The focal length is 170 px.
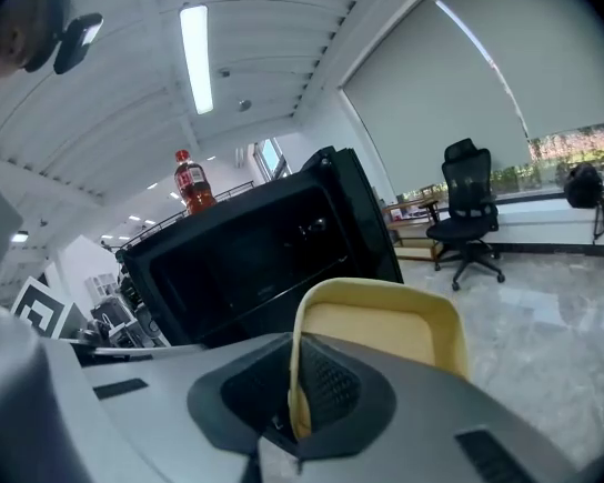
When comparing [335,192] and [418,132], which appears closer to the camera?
[335,192]

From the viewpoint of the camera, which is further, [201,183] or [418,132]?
[418,132]

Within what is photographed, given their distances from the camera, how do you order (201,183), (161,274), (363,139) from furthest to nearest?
(363,139) → (201,183) → (161,274)

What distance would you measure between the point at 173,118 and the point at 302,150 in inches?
104.99

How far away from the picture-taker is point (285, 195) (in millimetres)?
282

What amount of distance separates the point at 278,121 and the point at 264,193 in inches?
142.71

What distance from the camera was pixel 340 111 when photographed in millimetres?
2213

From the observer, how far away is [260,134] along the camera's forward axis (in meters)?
2.887

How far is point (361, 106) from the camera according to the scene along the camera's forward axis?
6.558 feet

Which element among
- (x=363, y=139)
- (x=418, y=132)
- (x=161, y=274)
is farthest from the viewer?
(x=363, y=139)

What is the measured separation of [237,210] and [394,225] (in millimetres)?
2295

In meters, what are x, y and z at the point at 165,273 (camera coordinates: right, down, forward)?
(-0.232, 0.052, 0.234)

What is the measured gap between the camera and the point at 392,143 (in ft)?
6.340

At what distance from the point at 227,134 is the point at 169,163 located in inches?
44.03

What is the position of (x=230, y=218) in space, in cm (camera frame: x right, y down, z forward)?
(-11.4, -3.8, 25.3)

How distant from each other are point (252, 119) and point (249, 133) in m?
0.272

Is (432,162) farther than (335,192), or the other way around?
(432,162)

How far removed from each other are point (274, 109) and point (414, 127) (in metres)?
2.349

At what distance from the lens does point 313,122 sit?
2810 mm

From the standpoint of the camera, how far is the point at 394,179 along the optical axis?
7.122ft

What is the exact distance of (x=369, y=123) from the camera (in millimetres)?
2062

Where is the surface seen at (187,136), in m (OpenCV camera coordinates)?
(-1.645, -1.567, 1.939)

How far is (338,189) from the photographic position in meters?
0.285
